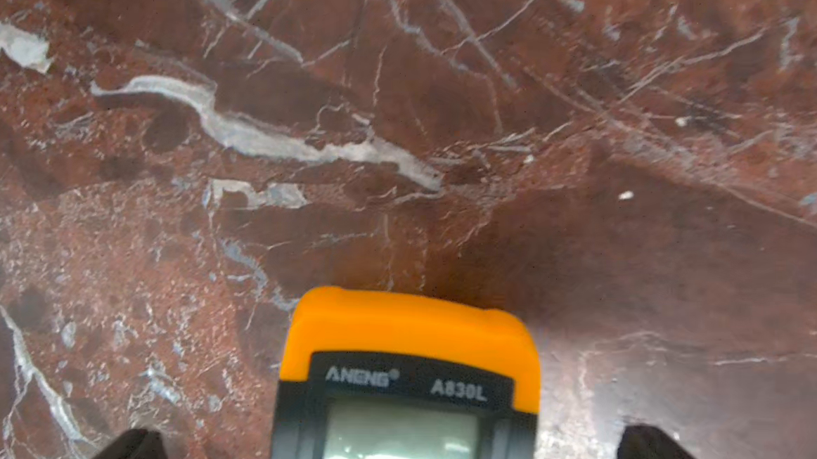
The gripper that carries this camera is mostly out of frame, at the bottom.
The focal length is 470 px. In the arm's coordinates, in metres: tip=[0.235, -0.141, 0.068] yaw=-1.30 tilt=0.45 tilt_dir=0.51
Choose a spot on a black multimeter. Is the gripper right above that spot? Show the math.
Black multimeter: pixel (408, 396)
Spot straight below the gripper: (399, 395)
Error right in the picture ~ 0.002 m
Error up in the picture ~ -0.001 m
Picture right, in the arm's axes = (cos(yaw), sin(yaw)) = (cos(-1.30), sin(-1.30)) = (0.267, -0.964)
Picture up, in the arm's axes = (-sin(yaw), cos(yaw)) = (0.964, 0.267)
Move = error right * picture right + error up * picture up = 0.002 * (0.267, -0.964) + (-0.001) * (0.964, 0.267) = (0.000, -0.002) m
Target = tip + move = (0.235, -0.141) + (0.000, -0.002) = (0.235, -0.143) m
Length of the move = sqrt(0.000**2 + (-0.002)**2) = 0.002 m
Lined up (within 0.02 m)? 0.002 < 0.02, so yes
